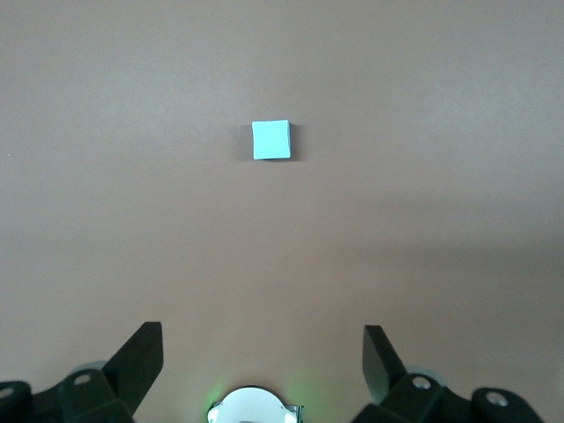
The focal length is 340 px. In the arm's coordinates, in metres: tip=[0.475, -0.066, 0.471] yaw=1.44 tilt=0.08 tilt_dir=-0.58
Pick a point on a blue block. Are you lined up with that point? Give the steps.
Blue block: at (271, 140)
Where the gripper would land: (288, 206)
Error right in the picture ≈ -0.024 m
Error up in the picture ≈ 0.118 m
Picture right, in the arm's axes = (cos(yaw), sin(yaw)) = (cos(1.44), sin(1.44)) = (0.130, 0.991)
Picture up, in the arm's axes = (-sin(yaw), cos(yaw)) = (-0.991, 0.130)
Move = error right × picture right + error up × picture up = -0.024 × (0.130, 0.991) + 0.118 × (-0.991, 0.130) = (-0.120, -0.008) m
Goal = tip + move = (0.475, -0.066) + (-0.120, -0.008) = (0.355, -0.074) m
Distance to move = √((-0.120)² + (-0.008)²) = 0.120 m
Lined up (within 0.02 m)? 0.120 ≥ 0.02, so no
